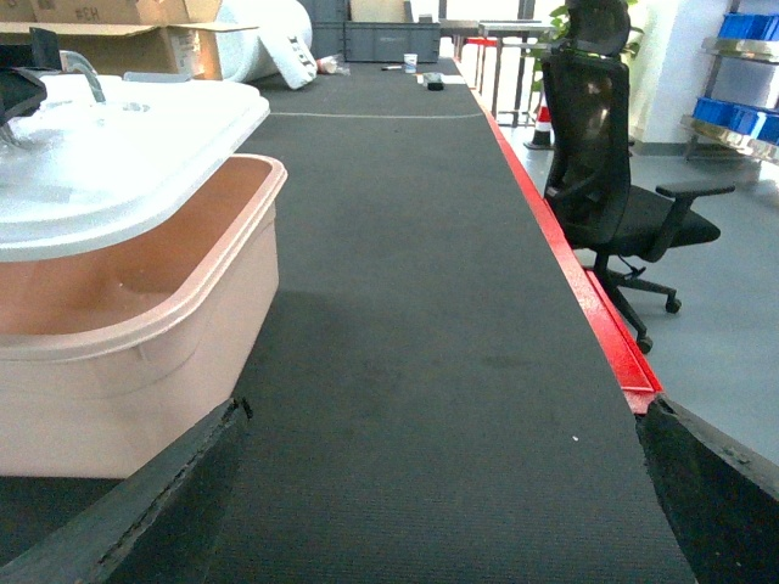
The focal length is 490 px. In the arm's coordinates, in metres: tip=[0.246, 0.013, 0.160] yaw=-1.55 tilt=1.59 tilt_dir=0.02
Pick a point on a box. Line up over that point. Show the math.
Box: at (135, 330)
Where the gripper would land: below the image
Gap right in the image ≈ -0.141 m
Gap up in the image ≈ 0.128 m
Image right, in the arm's axes = (cos(yaw), sin(yaw)) = (cos(-1.55), sin(-1.55)) = (0.021, -1.000)
Image up, in the arm's axes = (-sin(yaw), cos(yaw)) = (1.000, 0.021)
Move = gap right × image right + gap up × image up = -0.141 × (0.021, -1.000) + 0.128 × (1.000, 0.021) = (0.125, 0.144) m
Target = tip + move = (0.246, 0.013) + (0.125, 0.144) = (0.371, 0.157) m
Length of the move = √(0.125² + 0.144²) = 0.191 m
Lined up before the move (within 0.02 m)? 0.191 ≥ 0.02, so no
